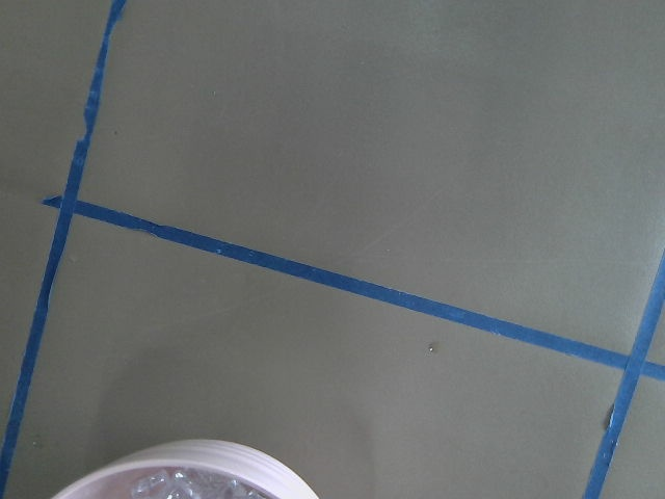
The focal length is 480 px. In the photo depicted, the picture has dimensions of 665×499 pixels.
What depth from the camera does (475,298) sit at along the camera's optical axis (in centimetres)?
32.0

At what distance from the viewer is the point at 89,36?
1.086ft

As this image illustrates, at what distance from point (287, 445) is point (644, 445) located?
23.9 centimetres

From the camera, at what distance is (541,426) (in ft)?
1.051

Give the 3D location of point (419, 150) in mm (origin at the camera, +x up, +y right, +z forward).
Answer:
(65, 57, 319)

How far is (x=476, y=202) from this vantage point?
31.7cm

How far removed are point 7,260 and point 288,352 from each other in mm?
211

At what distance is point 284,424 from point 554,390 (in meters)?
0.183

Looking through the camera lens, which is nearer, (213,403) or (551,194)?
(551,194)

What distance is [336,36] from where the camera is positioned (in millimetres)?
319

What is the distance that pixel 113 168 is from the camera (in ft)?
1.095

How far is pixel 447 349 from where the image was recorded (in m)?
0.323

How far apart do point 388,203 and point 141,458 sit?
0.207 m

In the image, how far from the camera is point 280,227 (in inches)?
12.89

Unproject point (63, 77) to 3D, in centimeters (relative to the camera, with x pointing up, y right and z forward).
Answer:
(11.9, -18.8, 33.4)

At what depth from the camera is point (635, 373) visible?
12.40 inches

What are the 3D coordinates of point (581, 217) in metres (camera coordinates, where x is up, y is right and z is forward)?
(0.020, 0.161, 0.313)

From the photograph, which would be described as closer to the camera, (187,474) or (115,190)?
(187,474)

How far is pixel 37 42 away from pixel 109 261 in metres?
0.161

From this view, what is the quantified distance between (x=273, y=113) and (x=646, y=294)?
273 mm
